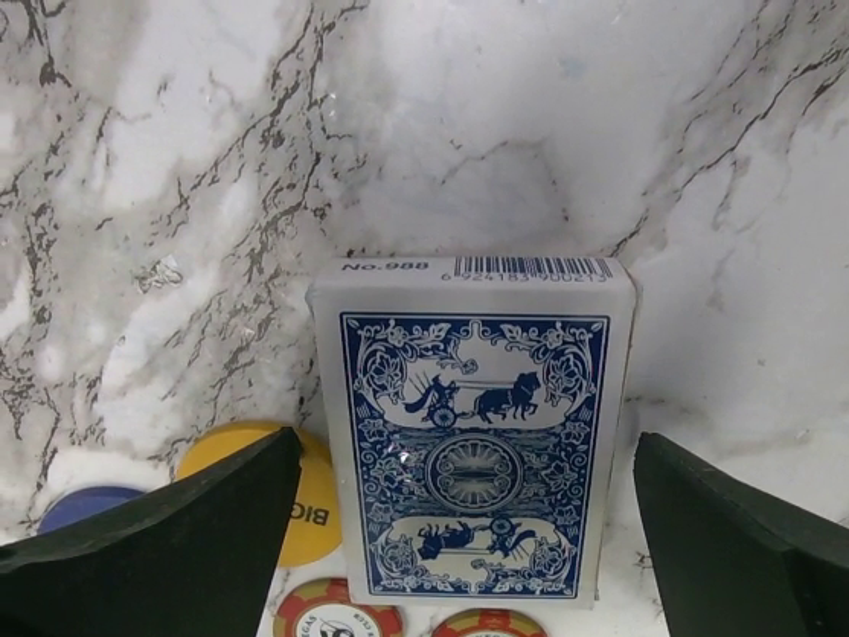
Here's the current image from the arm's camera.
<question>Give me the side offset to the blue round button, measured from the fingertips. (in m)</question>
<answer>0.107 metres left.</answer>
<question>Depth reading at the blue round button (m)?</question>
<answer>0.164 metres.</answer>
